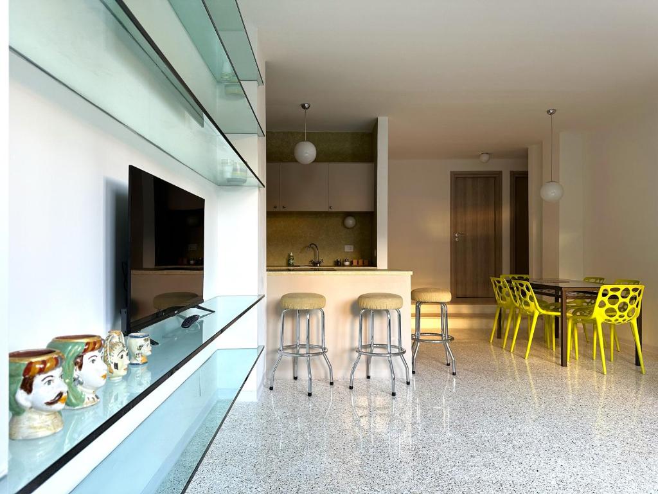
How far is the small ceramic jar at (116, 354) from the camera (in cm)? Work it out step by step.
Edge pixels: (110, 330), (120, 378)
Actual size: about 13.0 cm
Size in the image = sqrt((120 - 110)^2 + (378 - 330)^2) = 49 px
Focal length: about 500 px
Distance from the camera = focal length * actual size / size in the image = 500 * 13.0 / 49 = 132.7 cm
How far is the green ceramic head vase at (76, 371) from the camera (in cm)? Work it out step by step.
Edge pixels: (77, 334), (77, 408)
Actual size: about 16.8 cm
Size in the image = 408 - 334 = 74 px
Distance from the camera = focal length * actual size / size in the image = 500 * 16.8 / 74 = 113.5 cm
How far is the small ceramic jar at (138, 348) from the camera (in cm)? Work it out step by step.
Edge pixels: (138, 332), (138, 365)
Actual size: about 9.8 cm
Size in the image = 365 - 332 = 33 px
Distance from the camera = focal length * actual size / size in the image = 500 * 9.8 / 33 = 148.5 cm
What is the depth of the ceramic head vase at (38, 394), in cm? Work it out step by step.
Edge pixels: (38, 349), (38, 438)
Actual size: about 16.0 cm
Size in the image = 438 - 349 = 89 px
Distance from the camera = focal length * actual size / size in the image = 500 * 16.0 / 89 = 89.9 cm
